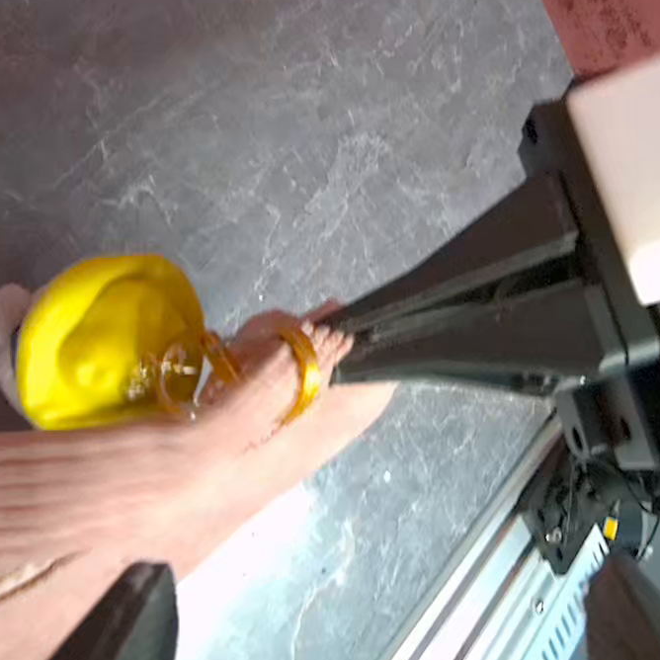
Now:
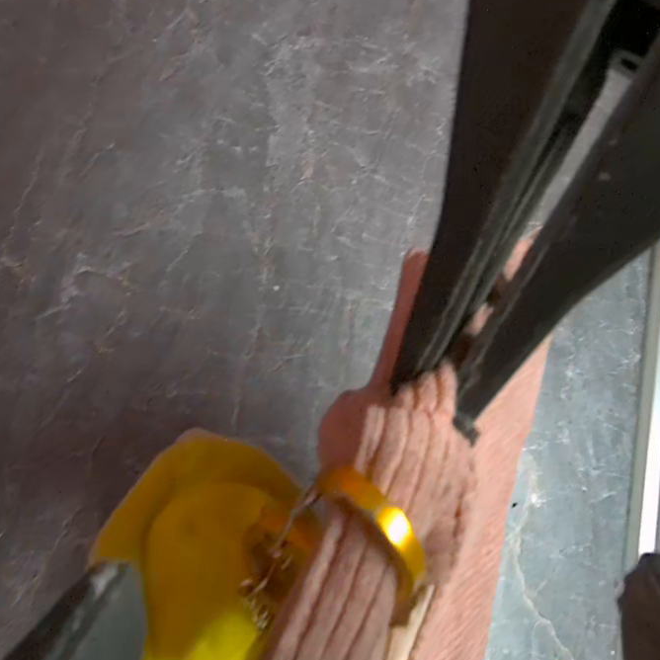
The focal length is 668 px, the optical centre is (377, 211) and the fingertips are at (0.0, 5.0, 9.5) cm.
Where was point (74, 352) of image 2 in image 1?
[107, 241]
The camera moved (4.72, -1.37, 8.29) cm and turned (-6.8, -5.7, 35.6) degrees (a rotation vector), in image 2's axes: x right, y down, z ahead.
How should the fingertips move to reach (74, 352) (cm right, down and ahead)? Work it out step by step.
In image 1: (107, 241)
Lens distortion: small
Without the rotation = (107, 241) rotated by (6.8, 5.7, -35.6) degrees = (221, 293)
Parallax in x = 221 − 74 = 147 px
Pixels from centre = 221 − 377 = -156 px
Depth = (focal length × move right − pixels from centre × move ahead) ÷ parallax = (668 × 4.72 − (-156) × 8.29) ÷ 147 = (3152.96 − (-1293.24)) ÷ 147 = 4446.2 ÷ 147 = 30.2 cm
Right of the camera ≈ -13.7 cm
Down from the camera ≈ 5.9 cm
Offset = (right, down, depth) − fingertips = (-13.7, 5.9, 30.2) − (0.0, 5.0, 9.5) = (-13.7, 0.9, 20.7) cm
Between the fingers? no
